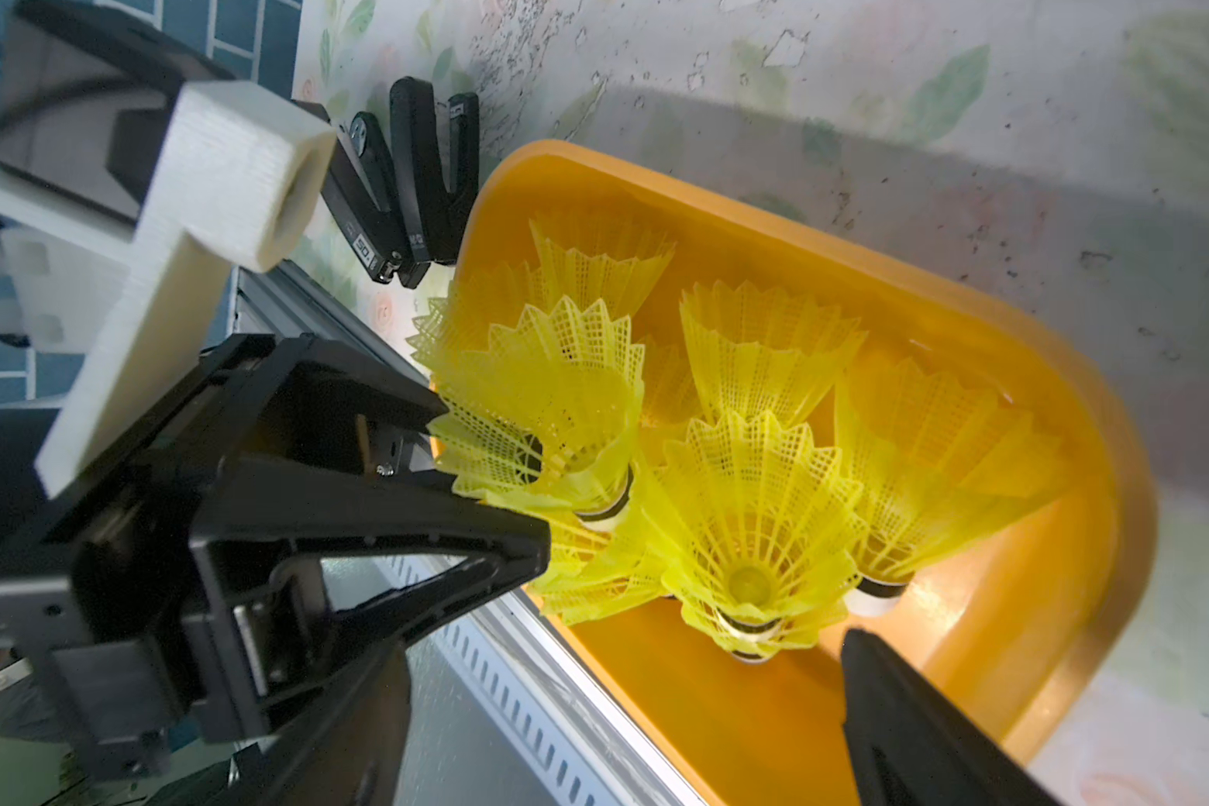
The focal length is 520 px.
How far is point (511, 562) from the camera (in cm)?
14.2
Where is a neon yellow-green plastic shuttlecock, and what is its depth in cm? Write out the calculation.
Pixel: (590, 274)
Edge pixels: (538, 254), (663, 270)
Span in pixels = √((663 - 538)² + (270 - 254)²) = 126 px
Real span ≈ 5.3 cm
Depth = focal length × real span / span in pixels = 520 × 5.3 / 126 = 21.9 cm
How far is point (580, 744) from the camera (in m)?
0.294
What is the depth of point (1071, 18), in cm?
16.0
